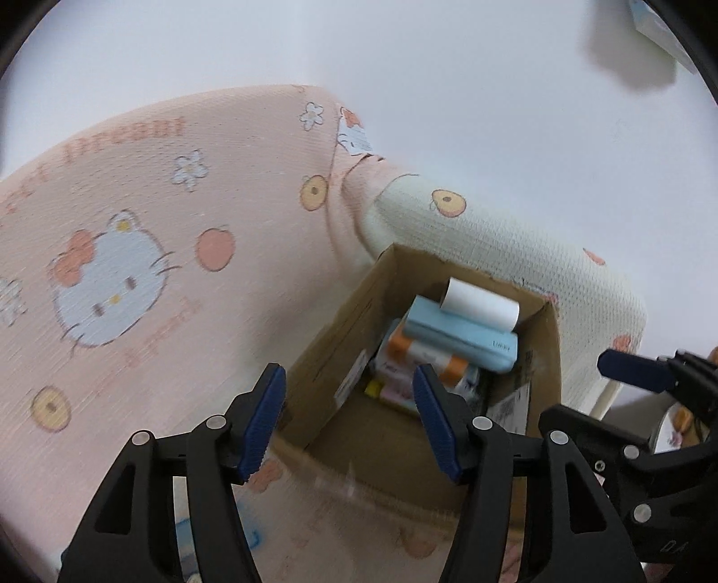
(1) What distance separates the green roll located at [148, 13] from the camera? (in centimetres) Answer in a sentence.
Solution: I can't tell, because I don't see any green roll.
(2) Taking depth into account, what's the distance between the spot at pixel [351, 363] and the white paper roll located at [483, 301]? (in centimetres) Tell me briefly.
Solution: Approximately 18.1 centimetres.
